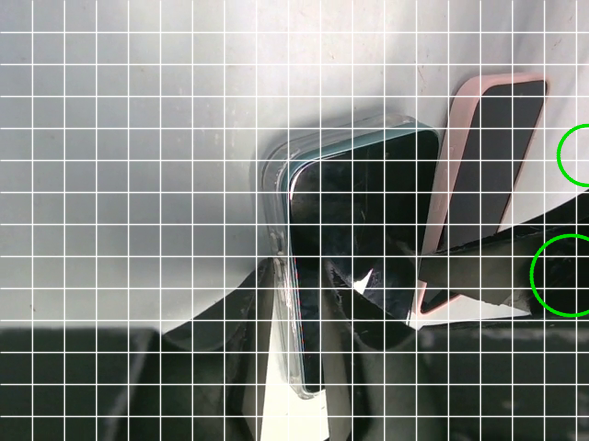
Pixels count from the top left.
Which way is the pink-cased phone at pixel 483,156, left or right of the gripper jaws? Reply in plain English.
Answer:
Right, judging by the image.
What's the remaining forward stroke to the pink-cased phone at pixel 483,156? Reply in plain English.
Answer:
Roughly 6.8 centimetres ahead of the tips.
